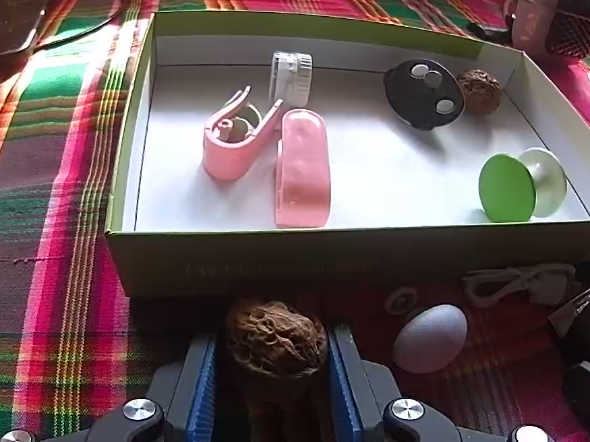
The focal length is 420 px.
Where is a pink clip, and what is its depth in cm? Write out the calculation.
Position in the image: (302, 197)
Endpoints: (276, 168), (329, 168)
Span in the image = 329 − 276 = 53 px
Real span ≈ 1.9 cm
Depth = focal length × real span ÷ span in the image = 420 × 1.9 ÷ 53 = 15.1 cm
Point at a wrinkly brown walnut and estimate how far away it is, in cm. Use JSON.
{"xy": [481, 90], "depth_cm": 20.9}
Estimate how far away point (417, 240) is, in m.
0.122
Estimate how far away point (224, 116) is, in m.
0.167
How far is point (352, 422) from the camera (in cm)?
7.5
